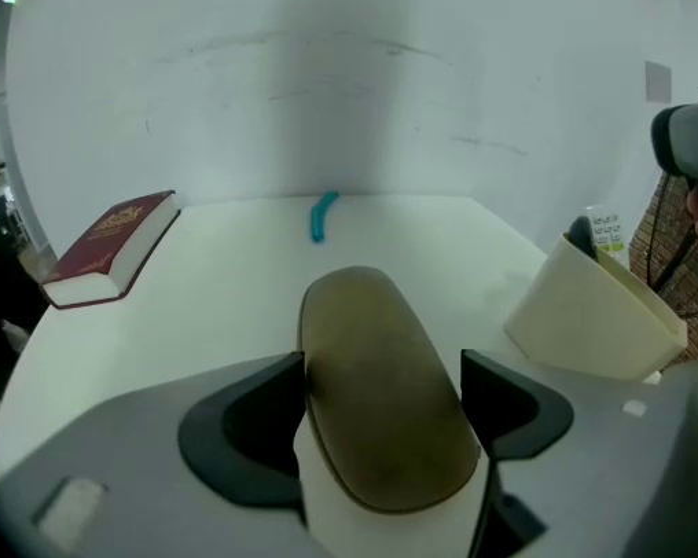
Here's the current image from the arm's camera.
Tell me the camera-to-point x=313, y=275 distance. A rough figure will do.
Roughly 221 millimeters

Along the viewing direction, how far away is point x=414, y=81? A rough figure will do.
Roughly 251 millimeters

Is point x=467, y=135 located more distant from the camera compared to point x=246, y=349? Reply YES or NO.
YES

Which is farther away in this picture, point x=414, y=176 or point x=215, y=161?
Point x=414, y=176

